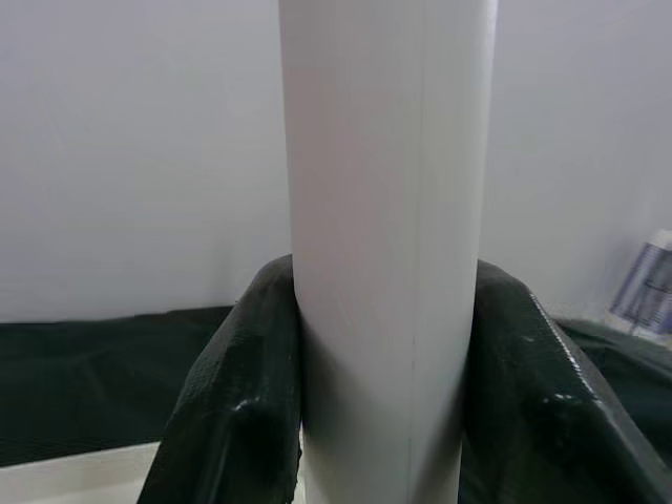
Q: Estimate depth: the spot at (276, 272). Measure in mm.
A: Estimated at 79 millimeters.
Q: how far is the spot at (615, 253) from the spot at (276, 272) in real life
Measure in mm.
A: Around 948 millimeters, point to point.
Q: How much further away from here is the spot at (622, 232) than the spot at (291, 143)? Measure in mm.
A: That's about 770 millimeters.
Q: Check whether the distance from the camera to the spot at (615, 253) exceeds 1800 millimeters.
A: No.
